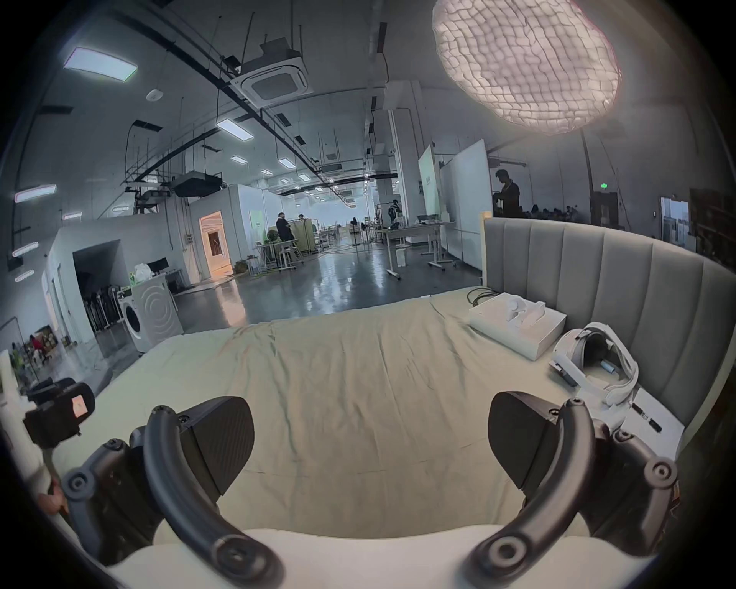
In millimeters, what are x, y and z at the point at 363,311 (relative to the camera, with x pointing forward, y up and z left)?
(1006, -76, 19)

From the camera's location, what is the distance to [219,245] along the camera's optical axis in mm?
6440

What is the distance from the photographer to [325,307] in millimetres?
2554

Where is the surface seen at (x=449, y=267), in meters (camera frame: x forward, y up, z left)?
(3.430, 0.452, -1.356)

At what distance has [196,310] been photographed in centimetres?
336.1

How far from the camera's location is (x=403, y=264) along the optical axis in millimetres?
3848

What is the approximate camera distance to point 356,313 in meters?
0.986

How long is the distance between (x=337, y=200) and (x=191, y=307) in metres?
5.168

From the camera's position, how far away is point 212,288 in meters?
4.894

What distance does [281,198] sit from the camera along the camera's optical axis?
21.738ft

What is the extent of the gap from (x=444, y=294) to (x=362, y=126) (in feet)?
24.725

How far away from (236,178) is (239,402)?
8.517m

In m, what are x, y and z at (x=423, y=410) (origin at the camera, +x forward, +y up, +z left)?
(0.425, -0.252, -0.122)

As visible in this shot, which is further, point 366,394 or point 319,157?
point 319,157

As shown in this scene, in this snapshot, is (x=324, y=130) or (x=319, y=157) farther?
(x=319, y=157)

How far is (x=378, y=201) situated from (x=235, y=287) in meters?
4.899

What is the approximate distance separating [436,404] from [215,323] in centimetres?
317.0

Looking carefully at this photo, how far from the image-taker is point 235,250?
20.633 feet

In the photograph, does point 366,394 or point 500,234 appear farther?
point 500,234

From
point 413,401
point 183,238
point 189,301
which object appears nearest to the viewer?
point 413,401

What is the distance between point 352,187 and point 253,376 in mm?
6949

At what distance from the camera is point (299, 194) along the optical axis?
21.424 ft

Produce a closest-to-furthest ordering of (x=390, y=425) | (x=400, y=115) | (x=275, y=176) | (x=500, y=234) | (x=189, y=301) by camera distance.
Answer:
(x=390, y=425) < (x=500, y=234) < (x=189, y=301) < (x=400, y=115) < (x=275, y=176)
